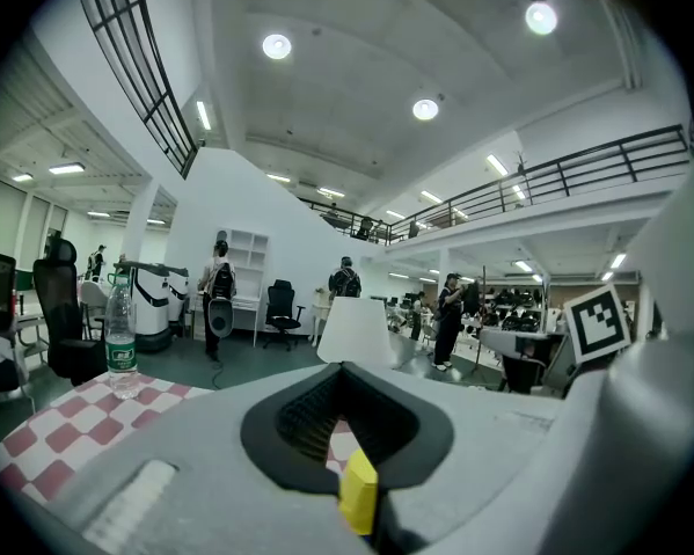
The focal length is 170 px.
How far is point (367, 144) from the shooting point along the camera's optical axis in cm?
500.0

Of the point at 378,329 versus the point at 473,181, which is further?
the point at 473,181

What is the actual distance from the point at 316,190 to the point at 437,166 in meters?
5.251

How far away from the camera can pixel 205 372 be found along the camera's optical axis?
1.479 m

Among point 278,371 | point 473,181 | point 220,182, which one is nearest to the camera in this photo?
point 278,371

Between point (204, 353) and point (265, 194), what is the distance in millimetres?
2966

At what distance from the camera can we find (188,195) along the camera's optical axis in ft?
8.110

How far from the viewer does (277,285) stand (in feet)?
10.174

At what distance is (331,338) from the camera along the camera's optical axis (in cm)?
43.8

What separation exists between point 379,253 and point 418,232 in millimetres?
1560

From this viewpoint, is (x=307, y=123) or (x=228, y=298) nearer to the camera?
(x=228, y=298)

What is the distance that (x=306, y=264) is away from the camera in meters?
3.453

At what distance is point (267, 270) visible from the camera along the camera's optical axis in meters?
3.062

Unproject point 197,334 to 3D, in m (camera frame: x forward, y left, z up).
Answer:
(2.169, 2.332, -0.901)

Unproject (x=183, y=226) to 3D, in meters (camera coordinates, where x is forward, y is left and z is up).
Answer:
(2.455, 3.020, 0.949)

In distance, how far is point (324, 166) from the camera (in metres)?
6.261

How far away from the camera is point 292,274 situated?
3304mm

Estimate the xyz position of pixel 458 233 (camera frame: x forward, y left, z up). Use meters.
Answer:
(3.404, -2.409, 0.948)

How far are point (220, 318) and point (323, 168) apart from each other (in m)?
6.713

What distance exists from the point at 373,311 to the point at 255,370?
2.124m

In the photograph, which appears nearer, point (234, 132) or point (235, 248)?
point (235, 248)

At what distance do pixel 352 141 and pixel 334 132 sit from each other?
696 millimetres

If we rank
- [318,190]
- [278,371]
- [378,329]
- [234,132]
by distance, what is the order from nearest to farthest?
[378,329], [278,371], [234,132], [318,190]
